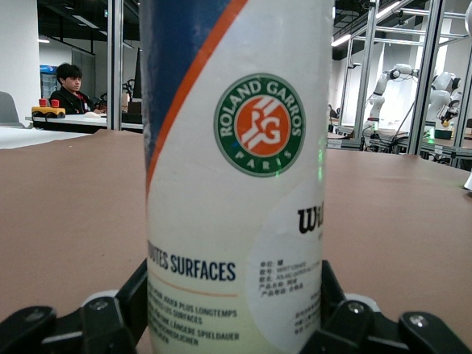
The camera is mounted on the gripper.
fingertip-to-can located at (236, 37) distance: 12 centimeters
